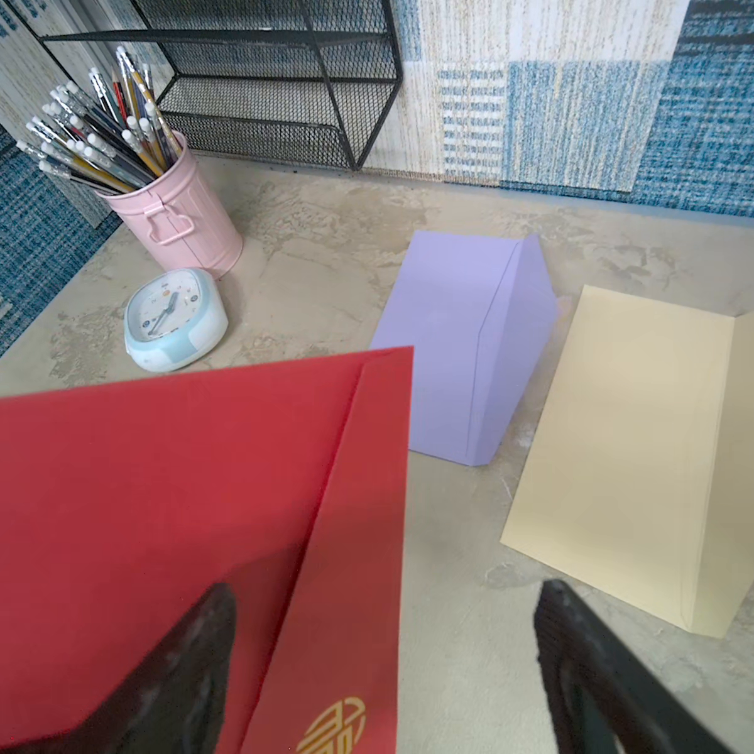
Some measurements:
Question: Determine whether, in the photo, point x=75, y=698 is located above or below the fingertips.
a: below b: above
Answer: a

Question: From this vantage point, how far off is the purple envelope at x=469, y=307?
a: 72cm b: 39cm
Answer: b

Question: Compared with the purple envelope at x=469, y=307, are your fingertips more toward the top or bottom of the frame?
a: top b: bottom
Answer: b

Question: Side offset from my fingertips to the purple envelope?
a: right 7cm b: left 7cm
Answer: a

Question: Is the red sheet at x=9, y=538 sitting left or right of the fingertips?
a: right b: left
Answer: b

